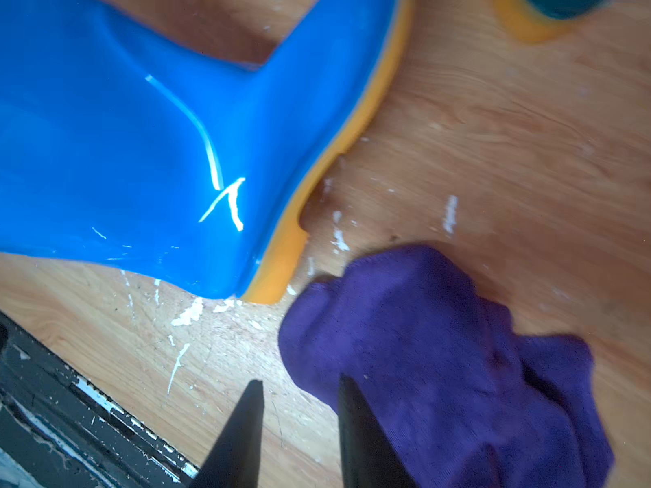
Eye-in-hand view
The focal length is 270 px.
Along the camera's viewing axis, the spot at 606,138 is 22.2 cm out.
Along the camera's viewing axis, the spot at 122,378 is 24.1 cm out.
Along the camera's viewing axis, the spot at 316,310 is 22.6 cm out.
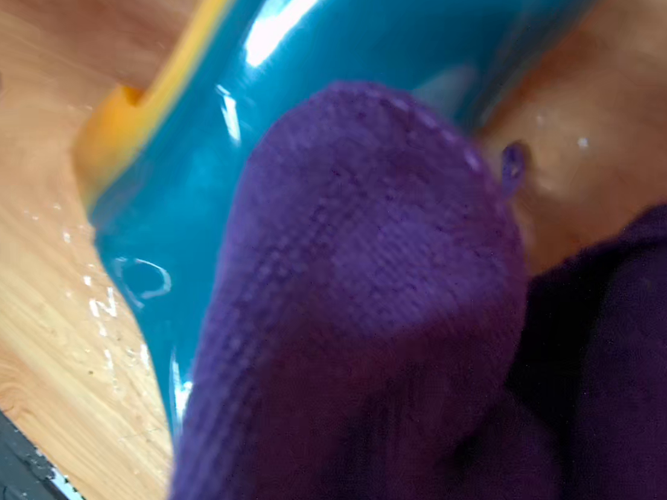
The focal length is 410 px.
Along the camera's viewing axis, the spot at 29,50 is 28.9 cm out.
Along the camera's viewing axis, the spot at 7,108 is 30.1 cm out.
Along the camera's viewing axis, the spot at 20,230 is 29.8 cm out.
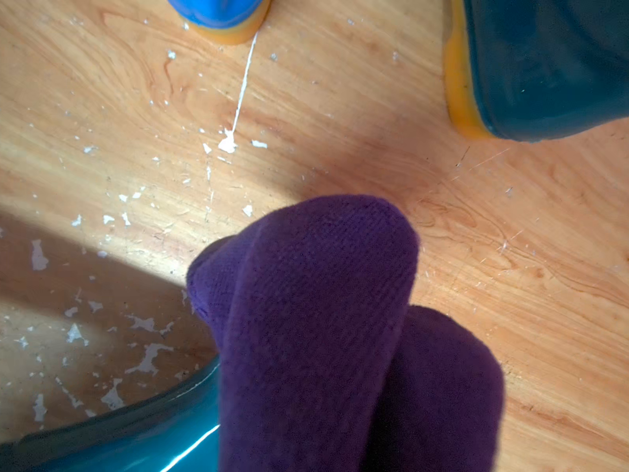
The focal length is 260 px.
Along the camera's viewing axis, the spot at 148,291 is 19.2 cm out.
Along the camera's viewing axis, the spot at 464,106 is 18.0 cm out.
Along the camera's viewing axis, the spot at 70,95 is 16.5 cm out.
